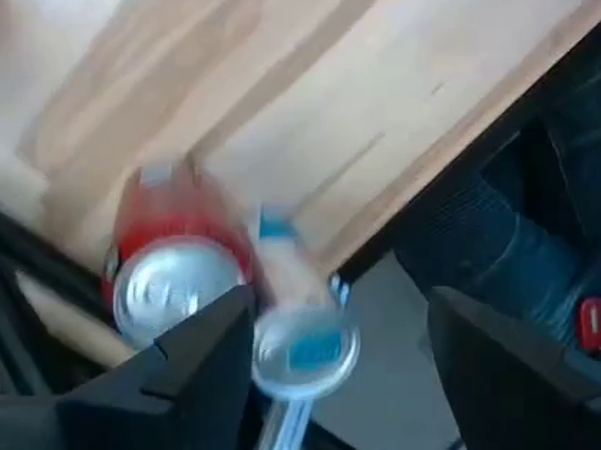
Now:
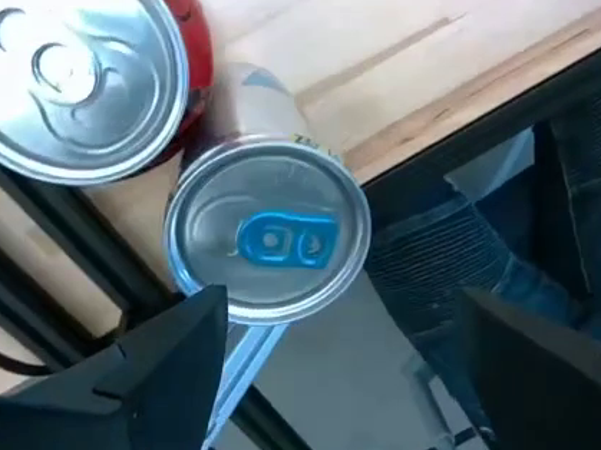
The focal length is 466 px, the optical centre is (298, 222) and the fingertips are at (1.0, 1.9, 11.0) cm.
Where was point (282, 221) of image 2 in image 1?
[309, 343]
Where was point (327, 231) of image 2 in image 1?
[335, 340]
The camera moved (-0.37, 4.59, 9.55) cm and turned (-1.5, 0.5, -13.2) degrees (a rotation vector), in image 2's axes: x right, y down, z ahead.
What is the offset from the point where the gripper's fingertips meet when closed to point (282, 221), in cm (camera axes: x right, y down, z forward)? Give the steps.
In image 1: (309, 343)
Lens distortion: small
With the camera's turn undone = (309, 343) rotated by (1.5, -0.5, 13.2) degrees = (279, 329)
Shift in y = 329 - 221 = 108 px
Pixels from centre = 329 - 222 = 107 px
Depth = (focal length * move down - pixels from centre * move ahead) / shift = (466 * 4.59 - 107 * 9.55) / 108 = (2138.94 - 1021.85) / 108 = 1117.09 / 108 = 10.3 cm
Right of the camera = (x - centre x) * depth / focal length = (282 - 298) * 10.3 / 466 = -0.4 cm
Down from the camera = (y - centre y) * depth / focal length = (221 - 222) * 10.3 / 466 = 0.0 cm
Offset = (right, down, depth) - fingertips = (-0.4, 0.0, 10.3) - (1.0, 1.9, 11.0) = (-1.4, -1.9, -0.7) cm
Would the fingertips close on that exact spot? no
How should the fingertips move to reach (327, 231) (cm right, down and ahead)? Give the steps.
In image 1: (335, 340)
Lens distortion: small
With the camera's turn undone = (335, 340) rotated by (1.5, -0.5, 13.2) degrees = (304, 332)
Shift in y = 332 - 231 = 101 px
Pixels from centre = 332 - 222 = 110 px
Depth = (focal length * move down - pixels from centre * move ahead) / shift = (466 * 4.59 - 110 * 9.55) / 101 = (2138.94 - 1050.5) / 101 = 1088.44 / 101 = 10.8 cm
Right of the camera = (x - centre x) * depth / focal length = (327 - 298) * 10.8 / 466 = 0.7 cm
Down from the camera = (y - centre y) * depth / focal length = (231 - 222) * 10.8 / 466 = 0.2 cm
Offset = (right, down, depth) - fingertips = (0.7, 0.2, 10.8) - (1.0, 1.9, 11.0) = (-0.3, -1.7, -0.2) cm
Would the fingertips close on that exact spot? maybe
